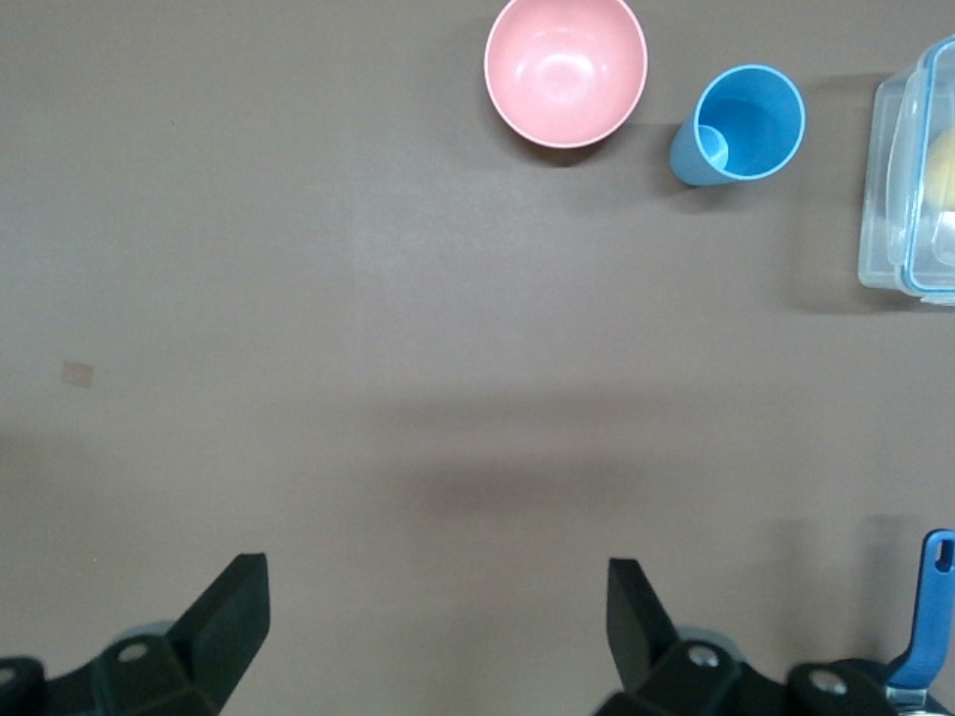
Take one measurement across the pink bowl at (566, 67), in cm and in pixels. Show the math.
Actual size ≈ 13.5 cm
Edge pixels: (485, 74), (646, 74)
Apparent size = 646 - 485 = 161 px
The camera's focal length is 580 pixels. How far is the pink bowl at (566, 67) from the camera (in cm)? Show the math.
Distance = focal length * actual size / apparent size = 580 * 13.5 / 161 = 48.6 cm
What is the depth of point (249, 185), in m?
0.54
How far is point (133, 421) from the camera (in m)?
0.57
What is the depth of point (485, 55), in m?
0.48
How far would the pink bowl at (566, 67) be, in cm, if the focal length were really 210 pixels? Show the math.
Distance = focal length * actual size / apparent size = 210 * 13.5 / 161 = 17.6 cm
